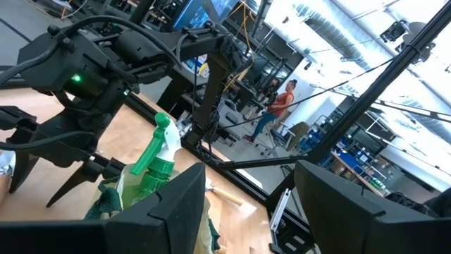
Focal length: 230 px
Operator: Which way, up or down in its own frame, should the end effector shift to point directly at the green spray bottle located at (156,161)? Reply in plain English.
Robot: To aim directly at the green spray bottle located at (156,161), the end effector must shift, in its own frame, down.
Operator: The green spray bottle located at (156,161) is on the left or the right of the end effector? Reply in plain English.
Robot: To line up with the green spray bottle located at (156,161), the gripper must shift left.
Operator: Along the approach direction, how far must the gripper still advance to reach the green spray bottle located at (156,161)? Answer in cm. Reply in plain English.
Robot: Along where the gripper points, the separation between its tips and the green spray bottle located at (156,161) is 15.3 centimeters.
